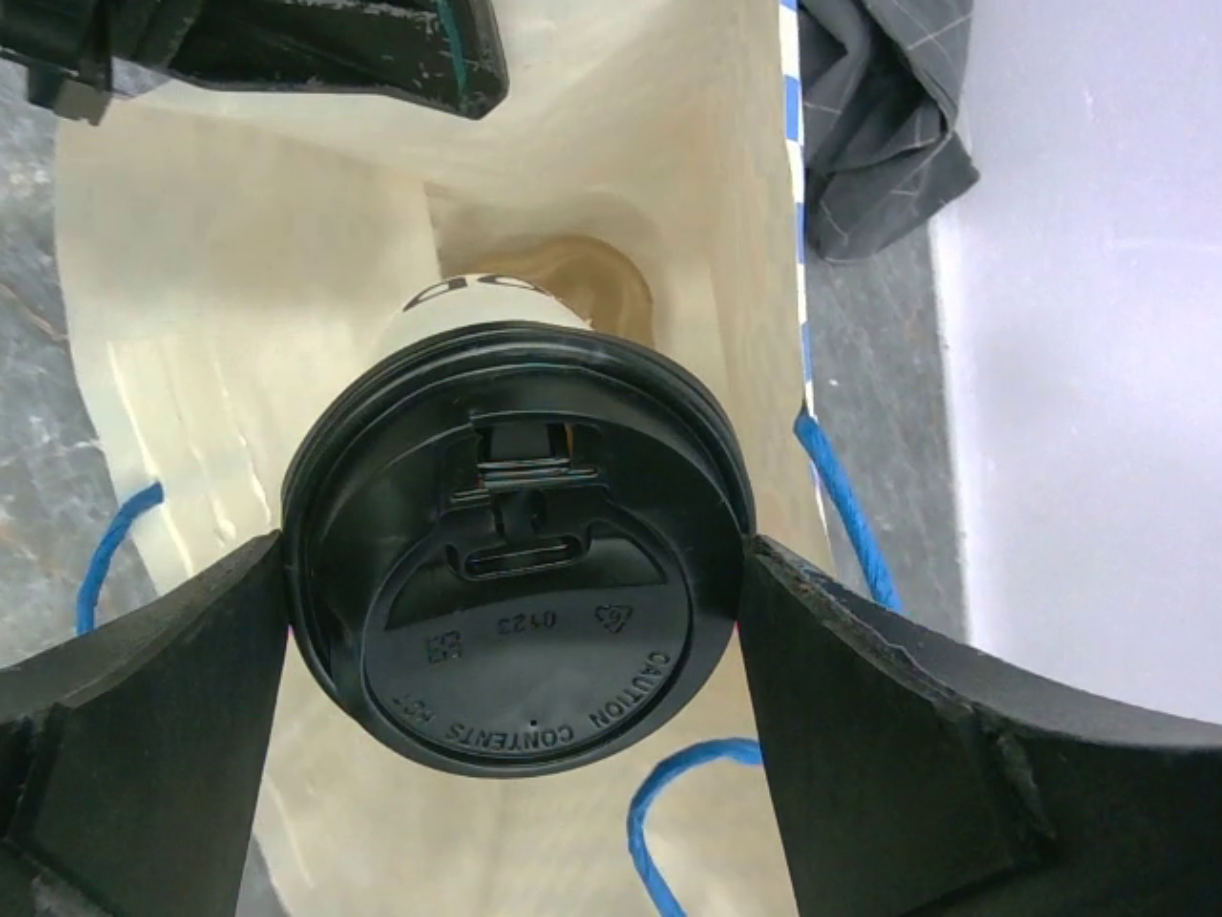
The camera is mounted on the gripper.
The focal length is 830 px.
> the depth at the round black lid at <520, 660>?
14.4 cm.
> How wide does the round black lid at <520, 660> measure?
7.8 cm.
